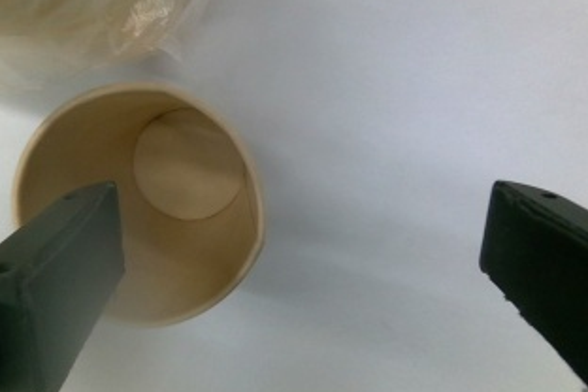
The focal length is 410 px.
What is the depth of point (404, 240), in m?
0.20
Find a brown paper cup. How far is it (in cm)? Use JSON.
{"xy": [134, 136], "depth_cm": 18.8}
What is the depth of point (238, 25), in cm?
18.6
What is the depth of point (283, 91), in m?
0.19
